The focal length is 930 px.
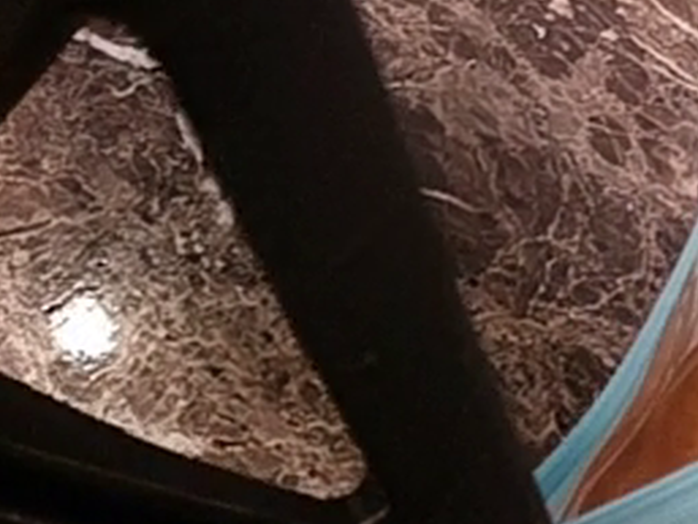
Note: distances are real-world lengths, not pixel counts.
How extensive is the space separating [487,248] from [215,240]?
78 mm

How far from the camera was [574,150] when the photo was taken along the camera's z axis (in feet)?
0.93

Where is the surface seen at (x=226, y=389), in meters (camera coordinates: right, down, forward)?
(-0.032, 0.033, 0.241)

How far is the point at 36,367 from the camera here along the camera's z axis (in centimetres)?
23.9

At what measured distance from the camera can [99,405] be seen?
23.6cm

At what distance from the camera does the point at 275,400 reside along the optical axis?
9.45 inches

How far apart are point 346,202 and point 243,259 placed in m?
0.21

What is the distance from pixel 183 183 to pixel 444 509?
0.718 ft

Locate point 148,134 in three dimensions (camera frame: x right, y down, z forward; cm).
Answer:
(-6.1, -3.9, 27.6)

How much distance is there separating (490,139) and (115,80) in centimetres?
11.9

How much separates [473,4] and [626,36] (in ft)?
0.18

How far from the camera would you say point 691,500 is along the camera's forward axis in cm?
7.8

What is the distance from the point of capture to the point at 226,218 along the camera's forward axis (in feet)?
0.87

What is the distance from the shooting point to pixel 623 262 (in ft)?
0.88

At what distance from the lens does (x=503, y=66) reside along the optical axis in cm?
29.8

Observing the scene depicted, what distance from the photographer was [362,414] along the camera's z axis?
5.4 cm

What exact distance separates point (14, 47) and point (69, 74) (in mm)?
265

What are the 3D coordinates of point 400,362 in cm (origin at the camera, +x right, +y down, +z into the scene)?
(0.3, 0.6, 5.4)
